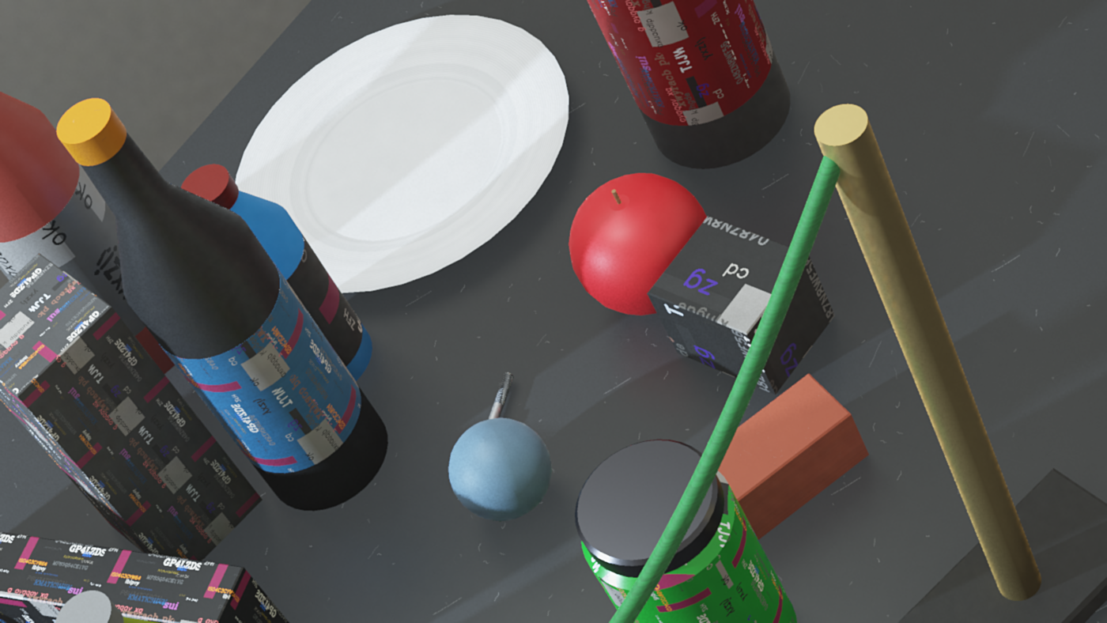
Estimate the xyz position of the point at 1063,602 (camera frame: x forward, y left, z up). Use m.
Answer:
(1.205, -0.249, -0.142)

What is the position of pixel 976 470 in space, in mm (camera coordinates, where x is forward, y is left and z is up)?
(1130, -194, -73)

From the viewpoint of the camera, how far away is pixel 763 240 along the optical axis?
135.8 centimetres

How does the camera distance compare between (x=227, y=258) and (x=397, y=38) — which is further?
(x=397, y=38)

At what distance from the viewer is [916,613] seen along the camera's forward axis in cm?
123.0

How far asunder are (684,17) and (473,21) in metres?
0.263

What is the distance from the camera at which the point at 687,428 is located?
137.1 cm

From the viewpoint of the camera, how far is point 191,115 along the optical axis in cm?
206.0

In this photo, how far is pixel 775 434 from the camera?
1.297 metres

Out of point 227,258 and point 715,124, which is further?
point 715,124

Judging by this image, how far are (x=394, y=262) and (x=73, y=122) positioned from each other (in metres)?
0.320

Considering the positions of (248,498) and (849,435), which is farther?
(248,498)

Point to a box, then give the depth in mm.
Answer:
[734, 300], 1340 mm

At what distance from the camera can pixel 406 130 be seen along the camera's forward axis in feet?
5.233

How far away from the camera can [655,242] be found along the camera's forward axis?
1.376 meters

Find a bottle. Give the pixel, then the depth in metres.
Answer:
(231, 323), 1.305 metres

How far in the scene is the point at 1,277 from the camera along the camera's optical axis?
6.440ft

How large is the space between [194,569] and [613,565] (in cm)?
26.9

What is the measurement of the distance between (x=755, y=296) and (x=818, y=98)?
0.203 meters
